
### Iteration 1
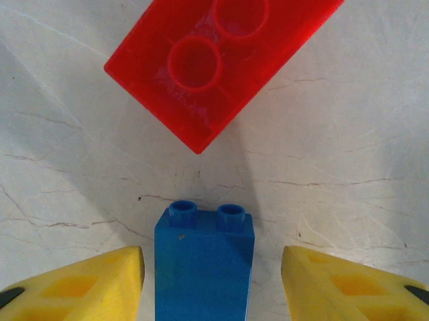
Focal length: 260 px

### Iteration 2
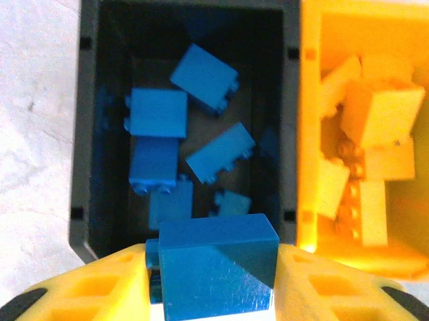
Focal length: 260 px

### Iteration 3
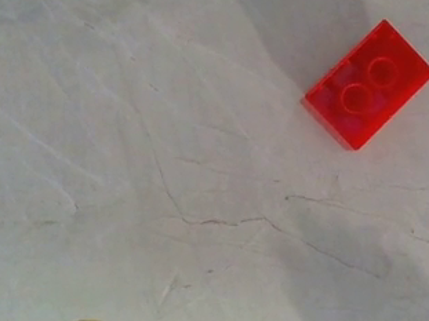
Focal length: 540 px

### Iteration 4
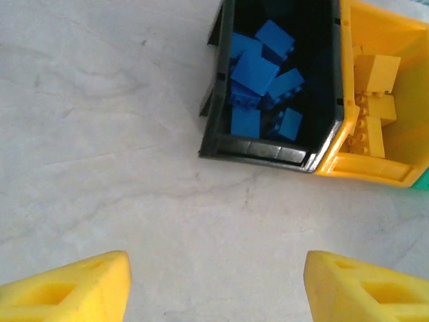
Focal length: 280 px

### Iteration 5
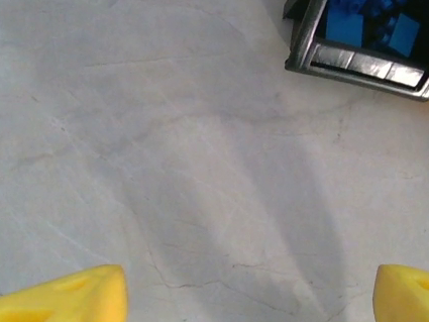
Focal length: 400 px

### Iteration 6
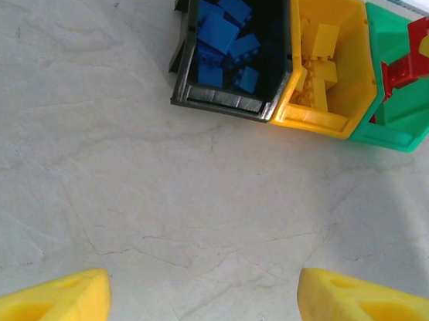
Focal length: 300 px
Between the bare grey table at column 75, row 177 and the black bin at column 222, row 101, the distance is 175 millimeters.
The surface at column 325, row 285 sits 76 millimeters from the camera.
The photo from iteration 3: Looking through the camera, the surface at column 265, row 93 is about 243 millimeters away.
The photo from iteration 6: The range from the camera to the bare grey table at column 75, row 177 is 295 millimeters.
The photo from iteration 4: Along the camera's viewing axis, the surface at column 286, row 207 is 302 millimeters out.
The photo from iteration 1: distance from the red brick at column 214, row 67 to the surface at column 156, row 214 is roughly 59 millimeters
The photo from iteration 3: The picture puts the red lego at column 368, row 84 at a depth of 219 millimeters.
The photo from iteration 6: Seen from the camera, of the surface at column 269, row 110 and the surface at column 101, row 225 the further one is the surface at column 269, row 110.
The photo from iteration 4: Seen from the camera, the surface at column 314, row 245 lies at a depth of 299 millimeters.
